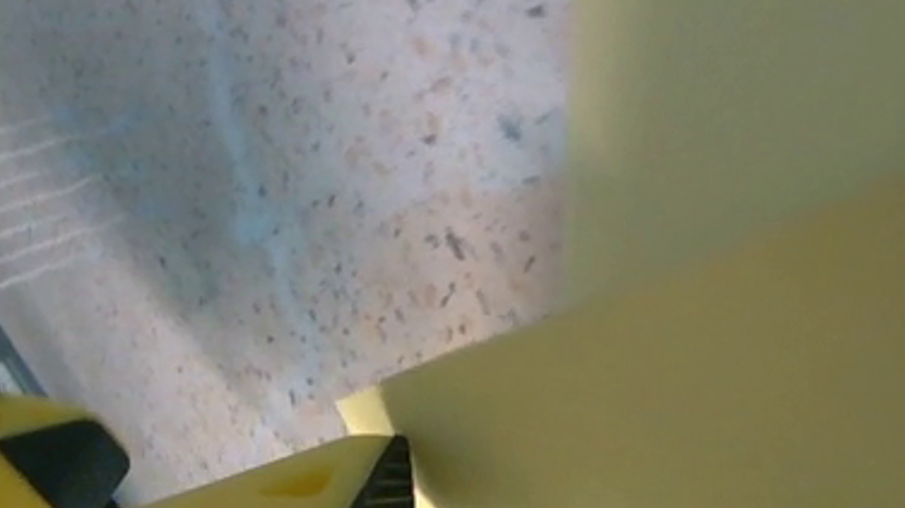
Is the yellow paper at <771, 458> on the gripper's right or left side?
Right.
